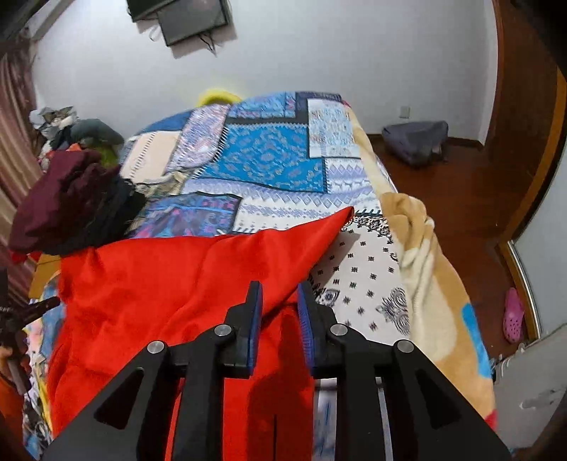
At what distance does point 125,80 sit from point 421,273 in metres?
1.793

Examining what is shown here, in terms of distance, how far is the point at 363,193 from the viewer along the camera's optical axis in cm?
34.3

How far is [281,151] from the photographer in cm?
49.5

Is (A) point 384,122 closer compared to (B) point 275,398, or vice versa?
(B) point 275,398

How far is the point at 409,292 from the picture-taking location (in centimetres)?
19.1

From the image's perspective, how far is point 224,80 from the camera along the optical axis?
1077mm

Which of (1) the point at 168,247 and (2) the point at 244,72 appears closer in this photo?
(1) the point at 168,247

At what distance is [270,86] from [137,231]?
1.208m

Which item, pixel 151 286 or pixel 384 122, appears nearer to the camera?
pixel 151 286

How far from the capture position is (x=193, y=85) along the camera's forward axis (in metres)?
1.081

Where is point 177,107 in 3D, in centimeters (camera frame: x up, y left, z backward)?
(86.4, 67.1, -118.9)

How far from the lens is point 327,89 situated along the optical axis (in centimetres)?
111.6

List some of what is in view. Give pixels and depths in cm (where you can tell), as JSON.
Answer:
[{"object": "beige fleece blanket", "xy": [436, 283], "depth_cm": 20.5}, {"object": "dark screen", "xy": [191, 17]}, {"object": "red garment", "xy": [170, 283], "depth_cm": 21.3}, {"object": "grey bag", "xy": [416, 140], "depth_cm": 101.1}, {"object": "patchwork bedspread", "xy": [269, 159], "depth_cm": 48.1}]

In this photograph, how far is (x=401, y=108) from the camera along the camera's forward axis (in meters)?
1.144

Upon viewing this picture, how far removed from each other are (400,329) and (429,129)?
1.402 m

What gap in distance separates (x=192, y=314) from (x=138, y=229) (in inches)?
10.29

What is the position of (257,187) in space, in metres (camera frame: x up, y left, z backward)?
(0.086, 0.034, -0.389)

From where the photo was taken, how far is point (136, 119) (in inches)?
47.29
